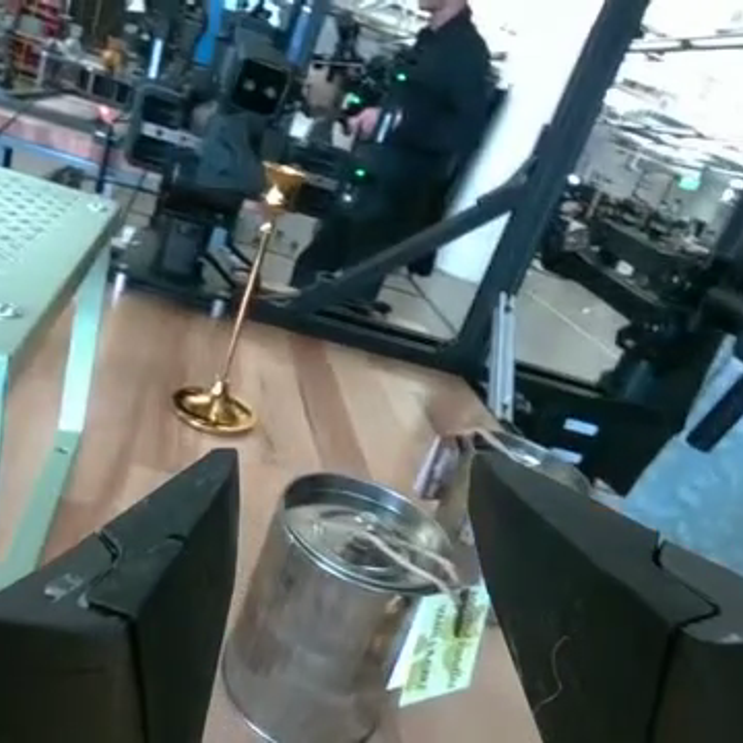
left/right distance from the fingertips to the gold holder at pixel (213, 411)
Answer in centimetres. Leave out the unit. Use signs: + is right. Answer: -7.3
How far past the fingertips, in the pointing direction, is the gold holder at pixel (213, 411), in centimetres? Leave out the unit. Answer: 36.2
